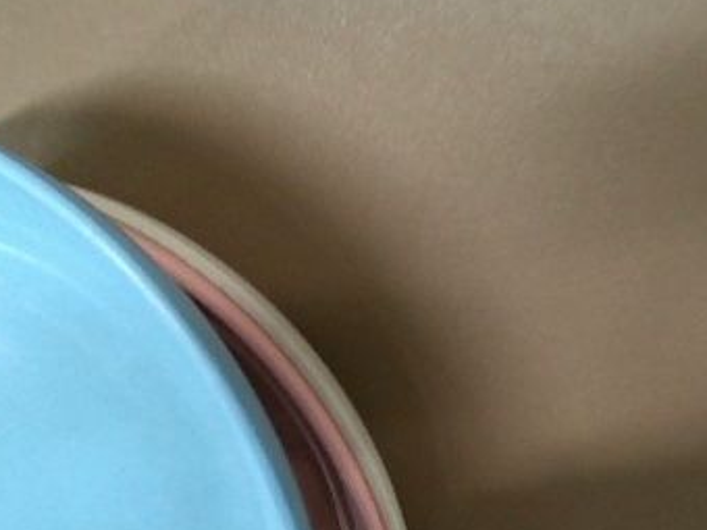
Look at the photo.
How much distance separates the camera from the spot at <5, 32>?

8.0 inches

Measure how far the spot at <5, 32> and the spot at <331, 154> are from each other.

3.5 inches

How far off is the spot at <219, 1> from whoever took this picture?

7.1 inches

